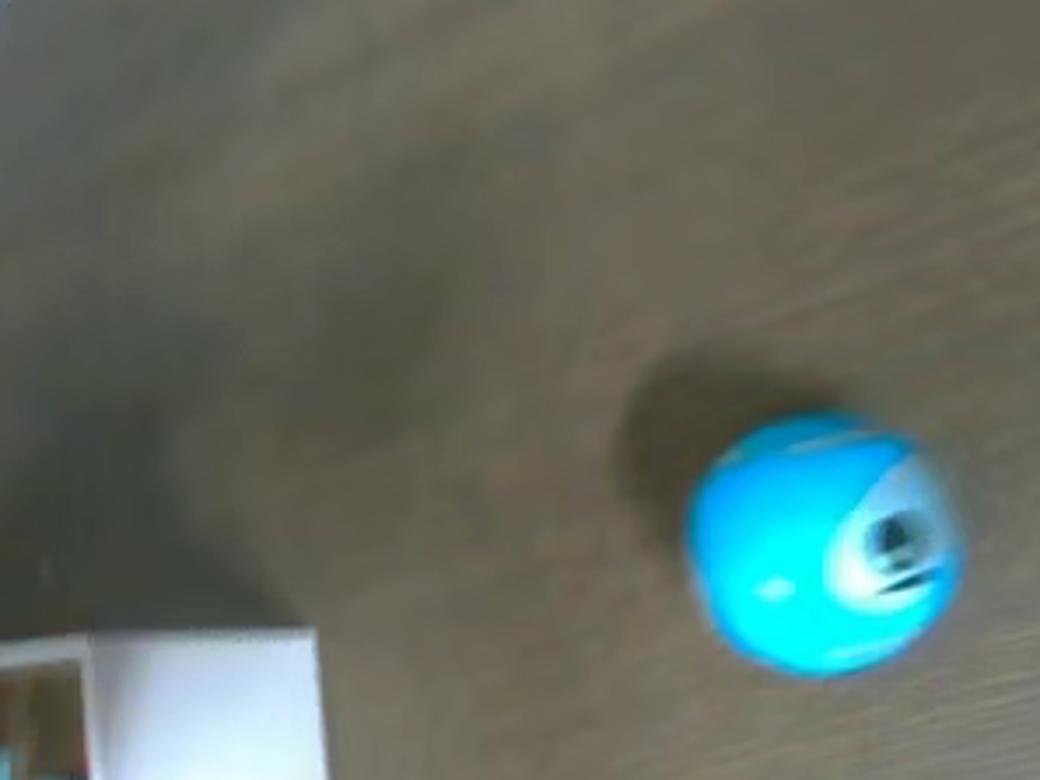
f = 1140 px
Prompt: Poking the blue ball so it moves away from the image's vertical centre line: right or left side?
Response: left

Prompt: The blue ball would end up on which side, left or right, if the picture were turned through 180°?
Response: left

